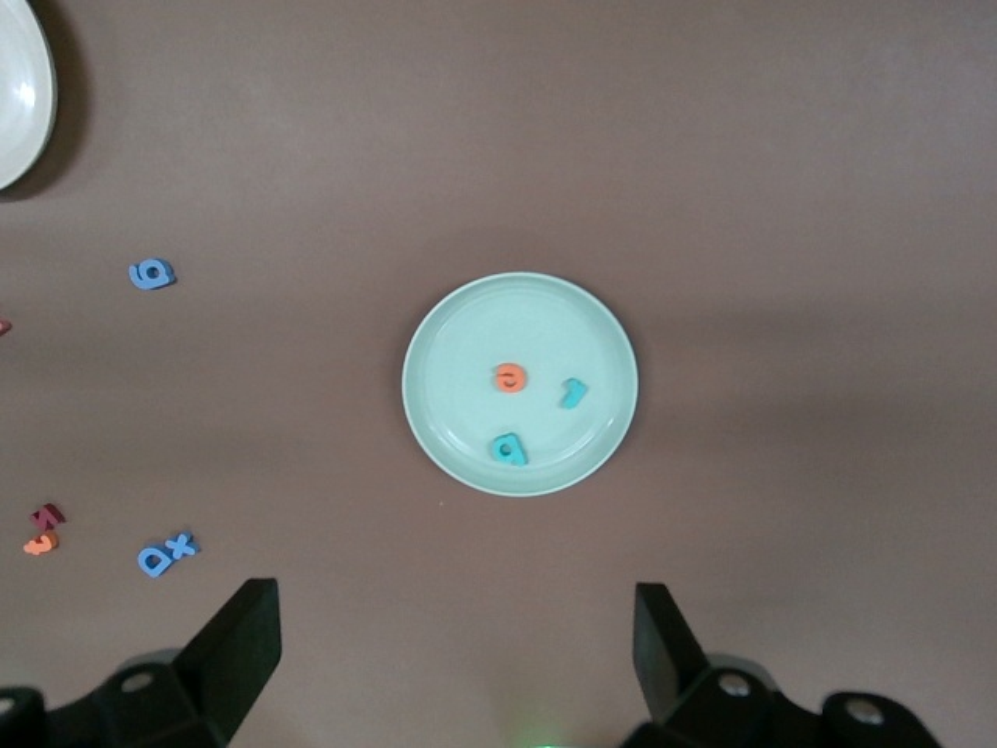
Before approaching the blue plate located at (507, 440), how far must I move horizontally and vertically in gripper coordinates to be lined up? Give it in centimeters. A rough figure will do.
right 2 and down 4
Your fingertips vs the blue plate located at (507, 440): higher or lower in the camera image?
lower
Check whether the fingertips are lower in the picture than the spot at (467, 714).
no
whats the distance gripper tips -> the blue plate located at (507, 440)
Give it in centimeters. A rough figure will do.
38
